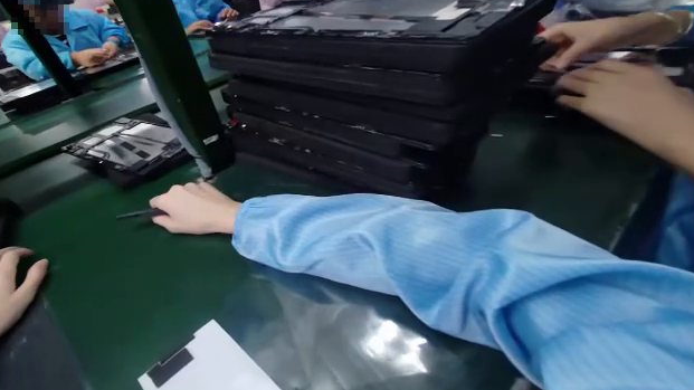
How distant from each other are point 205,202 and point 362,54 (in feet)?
0.808

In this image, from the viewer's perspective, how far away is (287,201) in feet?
1.077

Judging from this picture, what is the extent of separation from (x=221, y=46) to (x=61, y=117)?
0.780 metres

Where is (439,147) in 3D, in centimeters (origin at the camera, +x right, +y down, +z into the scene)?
(6.5, -4.9, 29.4)

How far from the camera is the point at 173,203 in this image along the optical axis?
0.356m

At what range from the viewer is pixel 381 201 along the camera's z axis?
1.079 feet

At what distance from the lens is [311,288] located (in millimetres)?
338

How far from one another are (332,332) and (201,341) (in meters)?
0.101

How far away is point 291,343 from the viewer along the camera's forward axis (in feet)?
0.963

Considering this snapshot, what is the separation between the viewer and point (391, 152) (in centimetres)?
31.9

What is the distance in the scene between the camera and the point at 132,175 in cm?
44.1

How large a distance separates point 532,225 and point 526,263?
5.4cm

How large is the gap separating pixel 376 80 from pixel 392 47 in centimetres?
3.4

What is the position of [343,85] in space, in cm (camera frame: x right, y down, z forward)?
(0.0, -11.3, 27.3)

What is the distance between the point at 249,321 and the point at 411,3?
36.6 centimetres

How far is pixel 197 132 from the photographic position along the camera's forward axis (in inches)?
15.07

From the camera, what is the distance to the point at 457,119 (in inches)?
10.74

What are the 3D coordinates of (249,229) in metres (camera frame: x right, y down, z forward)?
(-0.085, 0.042, 0.313)
